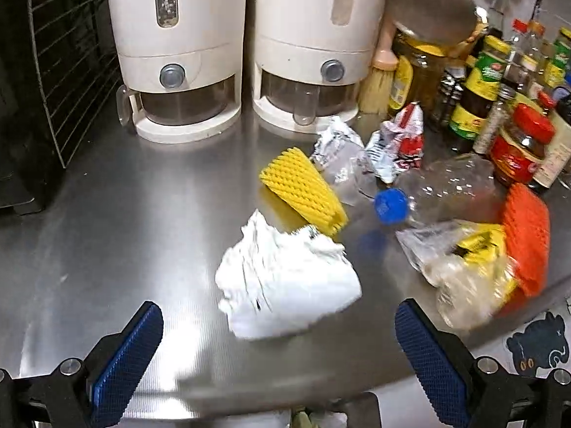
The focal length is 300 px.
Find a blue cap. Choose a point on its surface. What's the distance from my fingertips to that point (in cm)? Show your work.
Where the fingertips would meet: at (280, 299), depth ≈ 13.1 cm
Blue cap: at (391, 205), depth ≈ 25.1 cm
Ahead = object depth - fingertip depth = 25.1 - 13.1 = 12.0 cm
Right of the fingertips ≈ 9.7 cm
Down from the fingertips ≈ -4.8 cm
Total distance = sqrt(ahead^2 + right^2 + down^2) = sqrt(12.0^2 + 9.7^2 + (-4.8)^2) = 16.2 cm
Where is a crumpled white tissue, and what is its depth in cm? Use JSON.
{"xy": [285, 280], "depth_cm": 21.4}
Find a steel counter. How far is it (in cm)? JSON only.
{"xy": [35, 258], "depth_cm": 22.6}
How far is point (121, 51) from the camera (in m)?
0.261
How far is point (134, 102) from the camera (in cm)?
33.2
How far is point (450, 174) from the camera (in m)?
0.269
